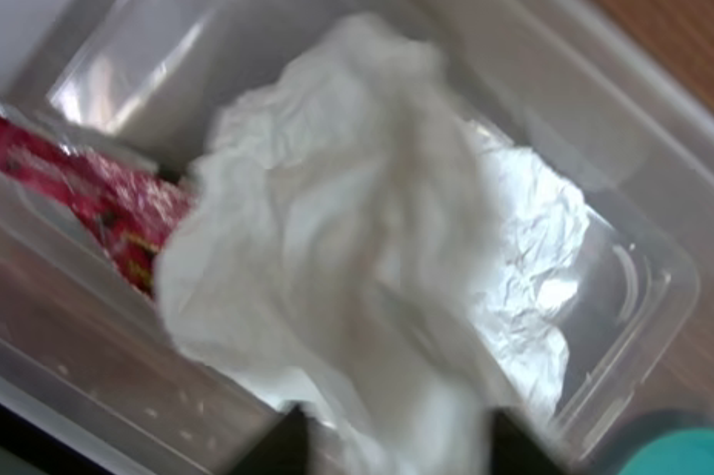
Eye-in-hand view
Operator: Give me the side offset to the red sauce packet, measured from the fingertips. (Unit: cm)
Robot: It's 11.6 centimeters to the left.
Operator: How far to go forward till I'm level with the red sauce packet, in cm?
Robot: Close to 12.5 centimeters.
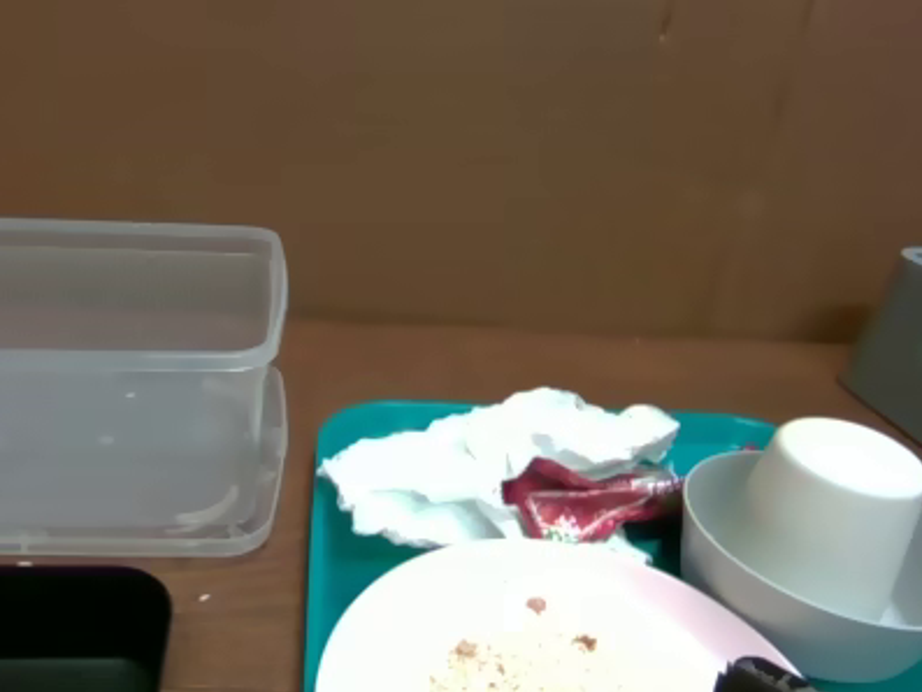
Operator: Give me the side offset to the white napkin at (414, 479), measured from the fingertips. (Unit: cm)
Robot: It's 2.8 centimeters to the right.
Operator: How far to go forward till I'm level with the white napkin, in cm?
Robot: Close to 26.3 centimeters.
